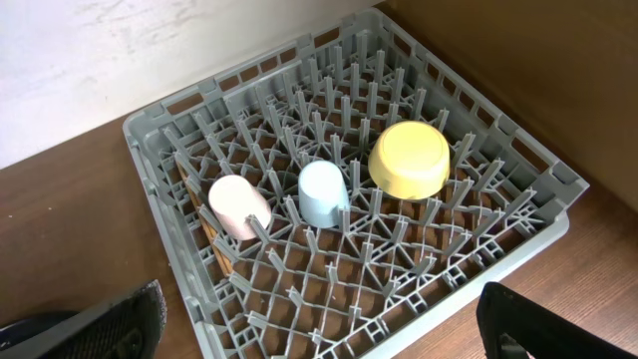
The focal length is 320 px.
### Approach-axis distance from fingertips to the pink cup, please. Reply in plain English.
About 29.5cm, forward only.

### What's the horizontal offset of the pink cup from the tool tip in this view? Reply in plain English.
For the pink cup: 10.5cm to the left.

